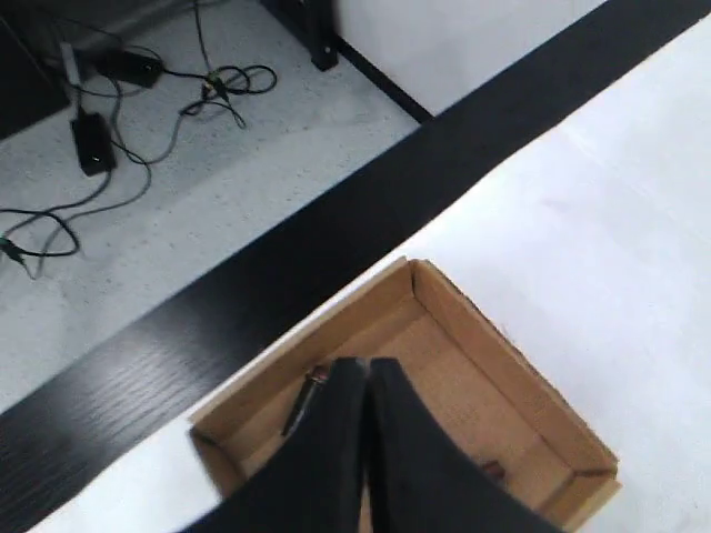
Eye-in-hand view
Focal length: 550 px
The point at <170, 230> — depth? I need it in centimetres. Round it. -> Around 138 cm.
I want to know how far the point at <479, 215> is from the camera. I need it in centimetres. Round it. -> Around 38 cm.
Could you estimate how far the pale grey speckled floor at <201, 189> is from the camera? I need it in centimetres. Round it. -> Around 144 cm.
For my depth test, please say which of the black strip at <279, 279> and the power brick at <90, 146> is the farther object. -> The power brick.
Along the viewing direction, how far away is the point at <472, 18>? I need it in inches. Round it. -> Around 44 in.
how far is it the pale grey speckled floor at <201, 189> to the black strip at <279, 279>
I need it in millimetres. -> Around 1139 mm.
